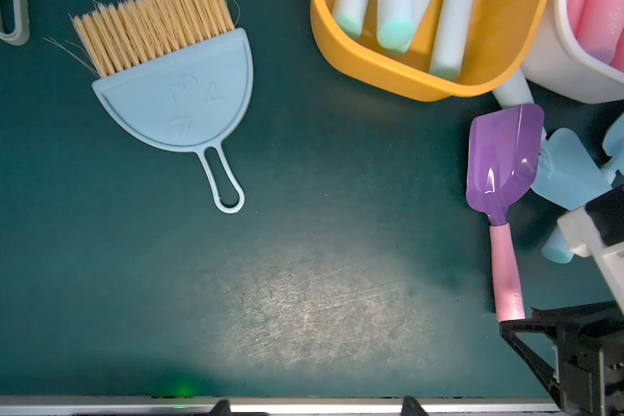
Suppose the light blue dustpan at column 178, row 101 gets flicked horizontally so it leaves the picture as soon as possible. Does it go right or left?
Left
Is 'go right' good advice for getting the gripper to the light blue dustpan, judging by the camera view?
No
